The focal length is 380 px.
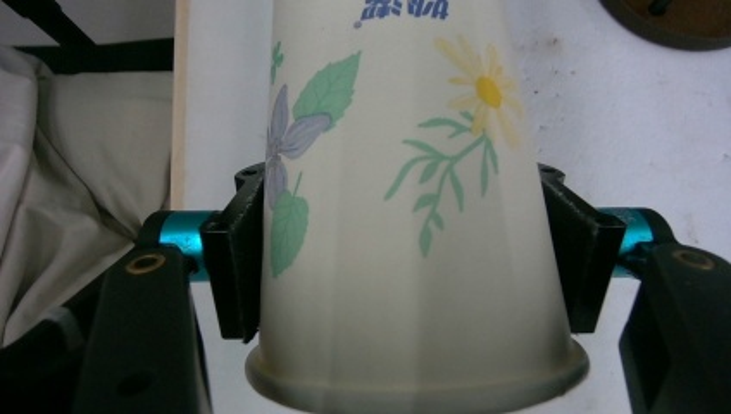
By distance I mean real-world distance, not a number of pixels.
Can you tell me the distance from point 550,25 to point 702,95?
8.5 cm

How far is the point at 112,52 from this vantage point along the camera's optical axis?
47.7cm

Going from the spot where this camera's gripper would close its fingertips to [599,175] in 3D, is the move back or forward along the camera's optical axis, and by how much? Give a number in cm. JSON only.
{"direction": "forward", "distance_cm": 7.9}

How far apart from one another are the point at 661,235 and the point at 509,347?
3.9cm

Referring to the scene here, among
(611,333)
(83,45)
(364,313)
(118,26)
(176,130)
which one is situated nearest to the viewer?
(364,313)

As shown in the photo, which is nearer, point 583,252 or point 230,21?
point 583,252

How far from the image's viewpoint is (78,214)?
14.31 inches

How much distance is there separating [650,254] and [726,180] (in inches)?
6.94

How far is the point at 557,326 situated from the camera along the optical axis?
0.067 meters

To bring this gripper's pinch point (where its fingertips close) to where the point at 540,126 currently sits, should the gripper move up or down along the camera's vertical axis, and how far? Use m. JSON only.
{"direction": "up", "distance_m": 0.049}

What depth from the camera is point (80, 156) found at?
0.381 meters

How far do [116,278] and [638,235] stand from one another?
9.7 centimetres

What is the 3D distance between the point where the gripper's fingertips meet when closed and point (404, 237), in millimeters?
52

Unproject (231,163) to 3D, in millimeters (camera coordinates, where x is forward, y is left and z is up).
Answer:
(207, 73, 24)

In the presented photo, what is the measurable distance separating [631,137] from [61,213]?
459 millimetres

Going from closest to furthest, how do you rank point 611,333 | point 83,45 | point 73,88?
point 611,333 < point 73,88 < point 83,45

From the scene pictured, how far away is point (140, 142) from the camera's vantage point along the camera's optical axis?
14.88 inches

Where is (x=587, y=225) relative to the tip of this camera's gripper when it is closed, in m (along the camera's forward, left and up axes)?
(-0.039, -0.035, 0.003)

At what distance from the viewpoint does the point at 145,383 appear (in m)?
0.049

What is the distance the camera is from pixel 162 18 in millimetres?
1013

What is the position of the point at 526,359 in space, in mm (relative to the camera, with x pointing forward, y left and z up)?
(61, -26, -25)

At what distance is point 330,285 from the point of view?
0.203ft

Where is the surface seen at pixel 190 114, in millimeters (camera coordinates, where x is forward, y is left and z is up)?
(214, 100, 53)

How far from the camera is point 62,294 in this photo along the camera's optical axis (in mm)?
351

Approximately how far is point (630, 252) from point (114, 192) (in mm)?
439

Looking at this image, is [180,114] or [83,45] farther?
[83,45]

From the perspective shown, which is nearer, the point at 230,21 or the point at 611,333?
the point at 611,333
